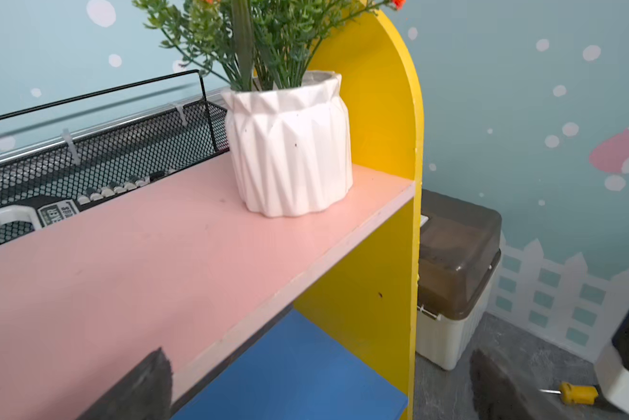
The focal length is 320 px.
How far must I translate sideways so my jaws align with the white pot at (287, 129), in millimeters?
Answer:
19 millimeters left.
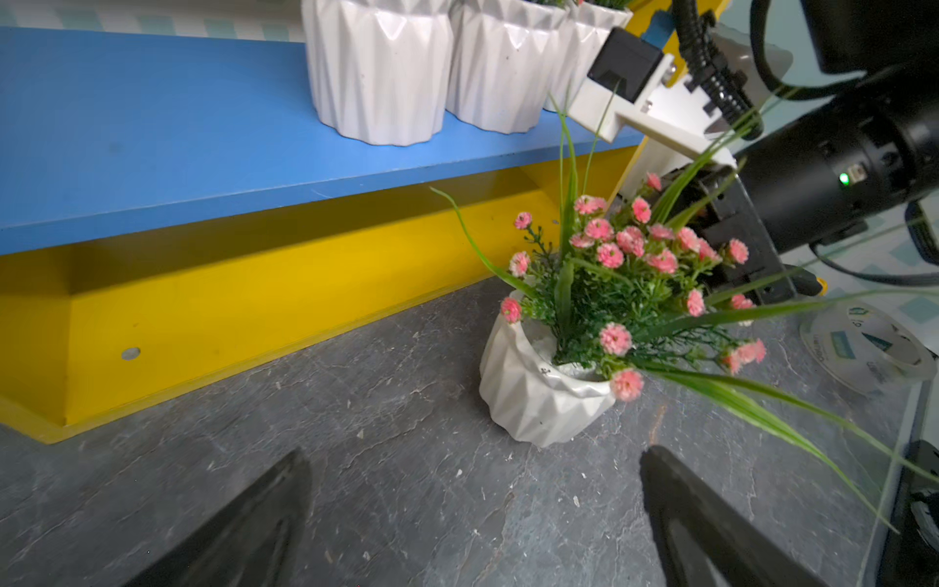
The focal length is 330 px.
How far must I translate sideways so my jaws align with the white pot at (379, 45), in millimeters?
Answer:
51 millimeters left.
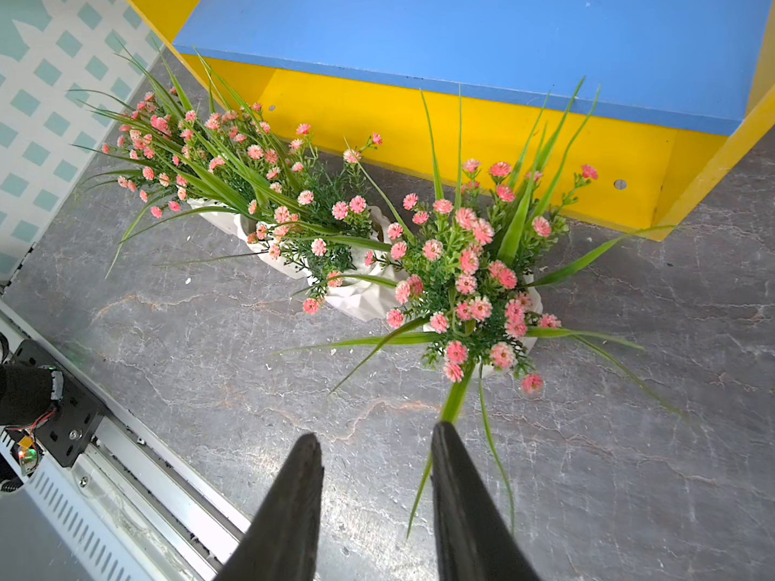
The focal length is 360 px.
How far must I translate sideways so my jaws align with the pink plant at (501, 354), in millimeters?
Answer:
59 millimeters right.
